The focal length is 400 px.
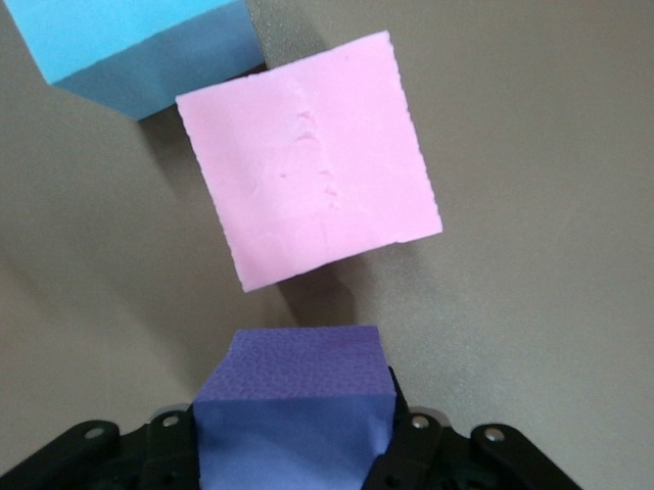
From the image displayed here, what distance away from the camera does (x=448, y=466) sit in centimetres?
10.4

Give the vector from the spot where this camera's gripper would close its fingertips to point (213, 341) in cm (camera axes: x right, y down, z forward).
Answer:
(-4.3, -2.0, 1.7)

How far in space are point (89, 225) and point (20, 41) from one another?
7.7 centimetres

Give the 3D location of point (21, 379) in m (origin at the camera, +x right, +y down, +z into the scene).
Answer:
(-0.140, 0.059, 0.178)

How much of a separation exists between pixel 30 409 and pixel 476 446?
0.635ft

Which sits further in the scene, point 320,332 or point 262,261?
point 320,332

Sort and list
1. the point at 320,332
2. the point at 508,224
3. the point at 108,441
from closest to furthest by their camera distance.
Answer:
the point at 108,441 → the point at 320,332 → the point at 508,224

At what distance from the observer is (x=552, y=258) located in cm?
18.6

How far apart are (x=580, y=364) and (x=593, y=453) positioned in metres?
0.050

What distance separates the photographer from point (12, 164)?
0.542 feet

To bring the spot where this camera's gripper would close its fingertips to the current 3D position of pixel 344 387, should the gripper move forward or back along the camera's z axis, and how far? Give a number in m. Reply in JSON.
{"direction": "back", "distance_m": 0.047}

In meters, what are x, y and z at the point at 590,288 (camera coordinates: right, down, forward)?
(0.125, 0.019, 0.189)

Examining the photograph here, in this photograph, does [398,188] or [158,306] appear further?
[158,306]

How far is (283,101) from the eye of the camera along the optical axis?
0.367 ft

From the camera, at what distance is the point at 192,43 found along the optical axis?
121 mm

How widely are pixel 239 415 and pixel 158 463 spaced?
0.028 meters

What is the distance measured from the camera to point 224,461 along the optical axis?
0.115 m

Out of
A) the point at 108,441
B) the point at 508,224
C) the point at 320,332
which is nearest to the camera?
the point at 108,441

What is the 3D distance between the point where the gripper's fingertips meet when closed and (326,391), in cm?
5.3

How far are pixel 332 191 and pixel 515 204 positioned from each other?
4.19 inches

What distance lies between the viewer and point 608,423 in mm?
200

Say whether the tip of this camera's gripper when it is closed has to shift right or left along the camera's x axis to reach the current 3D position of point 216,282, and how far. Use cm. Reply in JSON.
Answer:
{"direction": "left", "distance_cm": 4.1}

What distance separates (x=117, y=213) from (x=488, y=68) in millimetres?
174

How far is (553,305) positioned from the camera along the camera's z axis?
189mm

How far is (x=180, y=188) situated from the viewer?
6.73 inches

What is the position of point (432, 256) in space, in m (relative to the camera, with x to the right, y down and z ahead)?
(0.047, 0.003, 0.182)

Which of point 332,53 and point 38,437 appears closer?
point 332,53
